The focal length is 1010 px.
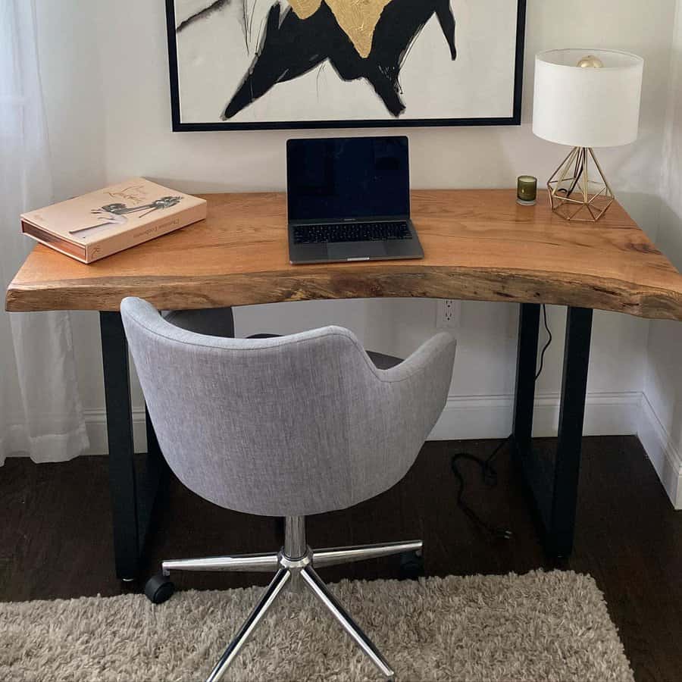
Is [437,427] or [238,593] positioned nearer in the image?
[238,593]

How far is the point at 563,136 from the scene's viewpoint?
2.25m

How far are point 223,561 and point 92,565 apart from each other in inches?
14.7

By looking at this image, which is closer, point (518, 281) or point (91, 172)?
point (518, 281)

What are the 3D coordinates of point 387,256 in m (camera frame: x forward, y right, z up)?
(2.17, 0.10, 0.18)

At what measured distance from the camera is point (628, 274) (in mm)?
2105

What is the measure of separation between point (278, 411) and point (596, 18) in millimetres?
1392

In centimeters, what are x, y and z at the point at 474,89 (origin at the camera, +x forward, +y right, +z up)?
(251, 33, 62)

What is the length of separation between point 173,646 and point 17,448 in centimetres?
94

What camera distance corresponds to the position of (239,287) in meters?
2.08

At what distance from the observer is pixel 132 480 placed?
2275mm

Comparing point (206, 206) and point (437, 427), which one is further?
point (437, 427)

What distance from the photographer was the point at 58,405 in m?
2.71

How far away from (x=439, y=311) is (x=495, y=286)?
0.66 metres

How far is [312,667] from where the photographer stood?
210 cm

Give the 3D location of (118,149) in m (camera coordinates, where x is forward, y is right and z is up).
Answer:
(2.54, -0.56, 0.48)

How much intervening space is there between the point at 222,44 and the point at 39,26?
0.43 meters

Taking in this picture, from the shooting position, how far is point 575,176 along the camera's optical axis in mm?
2496

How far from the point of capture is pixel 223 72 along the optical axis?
8.02ft

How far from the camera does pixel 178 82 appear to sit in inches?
96.3

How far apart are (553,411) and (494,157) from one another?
77cm
